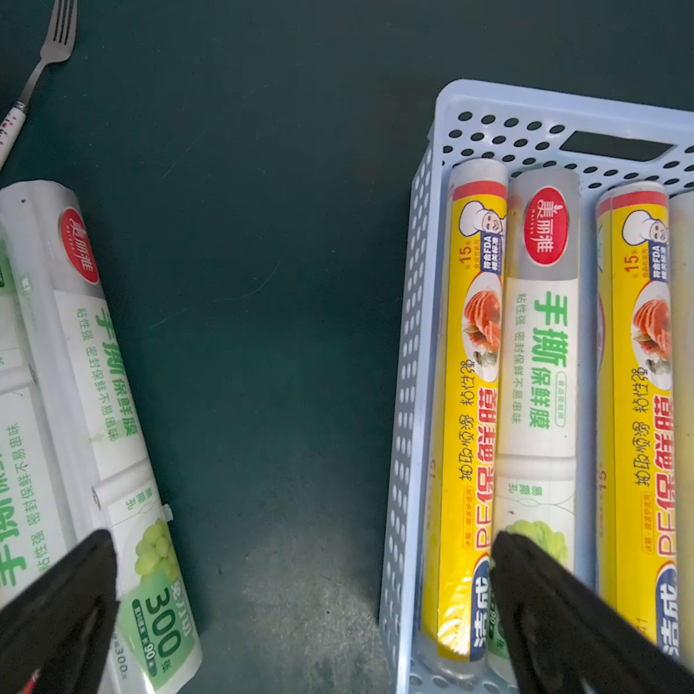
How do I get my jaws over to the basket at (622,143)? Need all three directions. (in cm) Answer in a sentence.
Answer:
To land the fingertips on the basket, translate the gripper 20.4 cm right, 8.1 cm up and 21.8 cm forward.
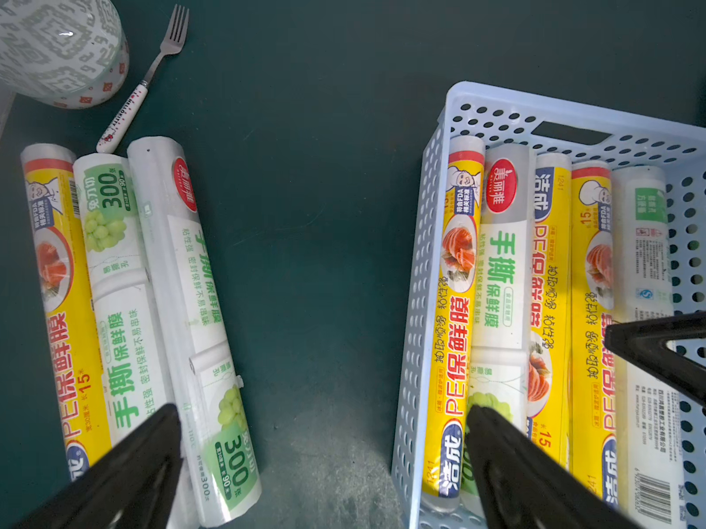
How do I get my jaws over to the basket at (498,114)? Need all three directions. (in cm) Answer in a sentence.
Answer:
To land the fingertips on the basket, translate the gripper 15.5 cm right, 7.6 cm up and 23.5 cm forward.
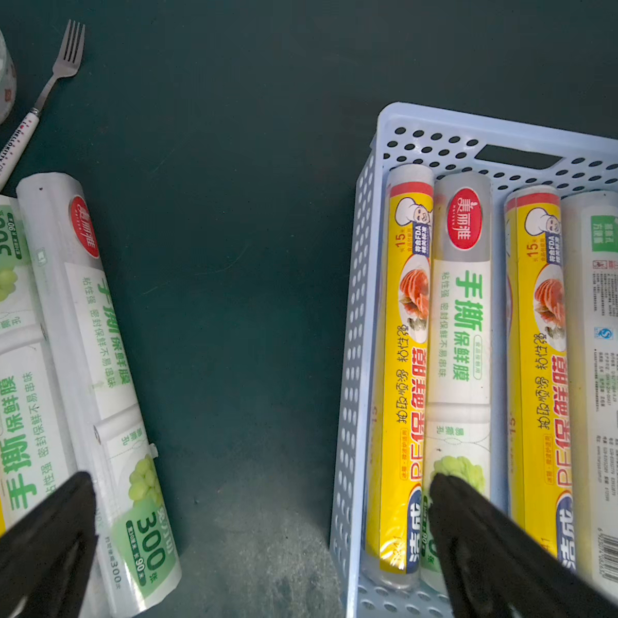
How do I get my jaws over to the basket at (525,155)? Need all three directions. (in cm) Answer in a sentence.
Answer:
To land the fingertips on the basket, translate the gripper 21.3 cm right, 6.1 cm up and 24.5 cm forward.
